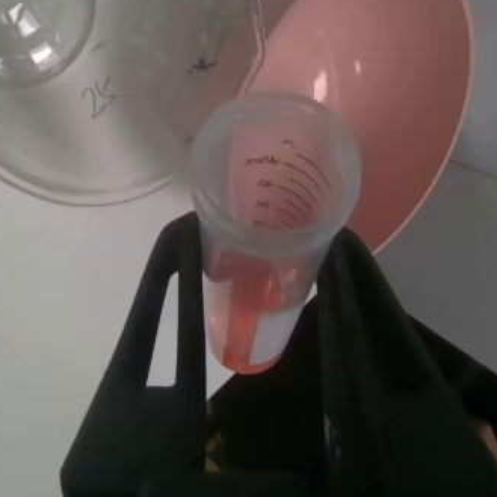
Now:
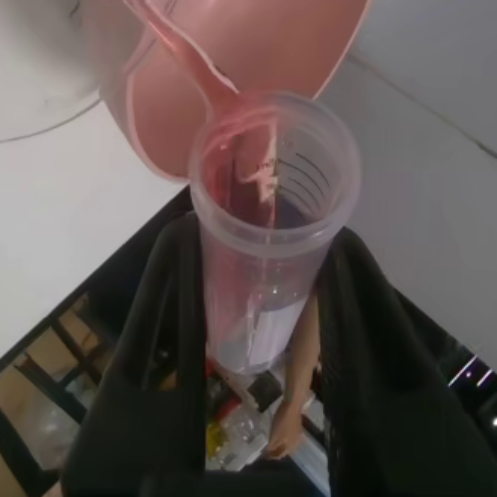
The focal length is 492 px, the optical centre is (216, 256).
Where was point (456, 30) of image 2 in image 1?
out of view
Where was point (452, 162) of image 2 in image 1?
out of view
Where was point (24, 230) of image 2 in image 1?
hidden
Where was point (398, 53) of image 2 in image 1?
out of view
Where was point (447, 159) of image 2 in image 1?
out of view
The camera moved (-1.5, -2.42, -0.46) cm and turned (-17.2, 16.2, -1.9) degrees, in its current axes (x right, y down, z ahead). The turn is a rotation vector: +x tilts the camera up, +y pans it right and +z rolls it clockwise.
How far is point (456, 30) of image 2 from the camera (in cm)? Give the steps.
Same point in image 1: out of view, so can't triangulate
Estimated depth ≈ 31.1 cm
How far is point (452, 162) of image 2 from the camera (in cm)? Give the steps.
Same point in image 1: out of view, so can't triangulate
Estimated depth ≈ 41.1 cm
